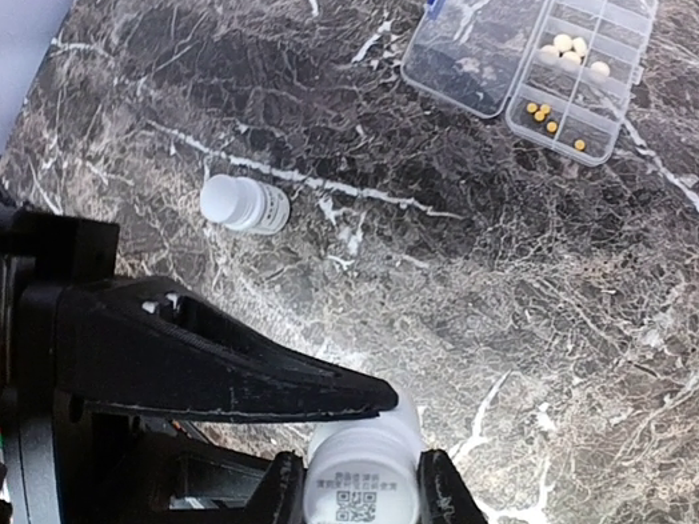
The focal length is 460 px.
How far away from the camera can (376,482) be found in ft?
0.28

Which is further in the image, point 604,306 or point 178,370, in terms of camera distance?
point 604,306

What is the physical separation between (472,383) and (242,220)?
16.9 centimetres

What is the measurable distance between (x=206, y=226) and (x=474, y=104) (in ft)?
0.69

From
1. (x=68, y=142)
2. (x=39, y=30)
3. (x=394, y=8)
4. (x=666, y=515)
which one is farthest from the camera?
(x=39, y=30)

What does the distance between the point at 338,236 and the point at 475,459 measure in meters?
0.17

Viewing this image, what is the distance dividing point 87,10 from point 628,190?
0.57m

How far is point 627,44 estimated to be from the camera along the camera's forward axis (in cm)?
22.3

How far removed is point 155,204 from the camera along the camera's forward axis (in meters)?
0.36

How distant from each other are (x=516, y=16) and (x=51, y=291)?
0.29 m

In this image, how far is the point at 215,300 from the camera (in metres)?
0.33

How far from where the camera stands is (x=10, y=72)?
1.469 ft

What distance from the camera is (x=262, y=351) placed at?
12.0 cm

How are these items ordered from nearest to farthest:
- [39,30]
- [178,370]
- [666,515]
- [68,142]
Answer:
1. [178,370]
2. [666,515]
3. [68,142]
4. [39,30]

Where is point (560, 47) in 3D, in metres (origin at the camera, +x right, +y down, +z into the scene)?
(0.131, -0.132, 0.241)

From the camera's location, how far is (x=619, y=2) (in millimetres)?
226

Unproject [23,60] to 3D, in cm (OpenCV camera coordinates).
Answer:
(-42.8, -25.6, 45.2)

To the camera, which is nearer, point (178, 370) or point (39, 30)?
point (178, 370)

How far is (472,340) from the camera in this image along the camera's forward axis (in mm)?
263

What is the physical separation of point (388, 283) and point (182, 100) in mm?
232

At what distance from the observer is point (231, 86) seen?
332 mm

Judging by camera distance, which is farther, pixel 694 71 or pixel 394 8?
pixel 394 8

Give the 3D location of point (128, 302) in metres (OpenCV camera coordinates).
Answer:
(-0.045, 0.009, 0.086)
